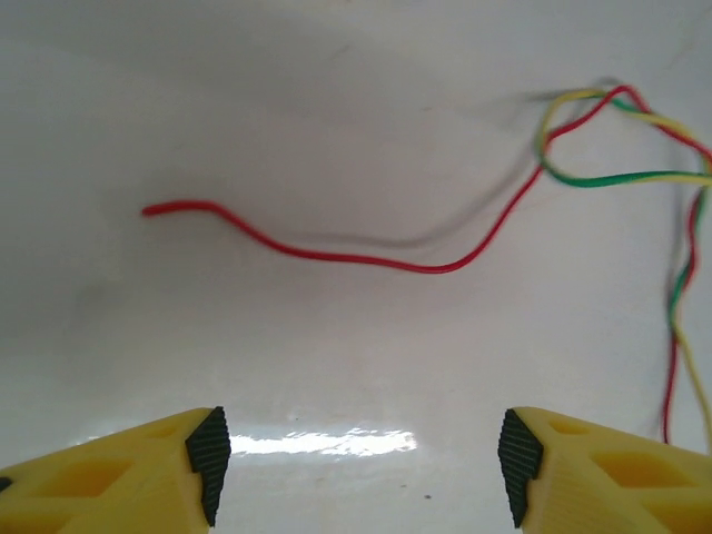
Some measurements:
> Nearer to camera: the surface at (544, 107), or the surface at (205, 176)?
The surface at (205, 176).
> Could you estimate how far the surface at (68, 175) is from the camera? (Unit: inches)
4.5 inches.
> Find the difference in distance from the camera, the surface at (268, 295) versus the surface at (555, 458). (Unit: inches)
2.7 inches.
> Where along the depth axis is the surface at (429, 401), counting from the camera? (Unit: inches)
6.5 inches.
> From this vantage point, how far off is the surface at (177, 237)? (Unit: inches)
5.0 inches.
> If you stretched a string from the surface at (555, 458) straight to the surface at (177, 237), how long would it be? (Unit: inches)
4.3 inches.
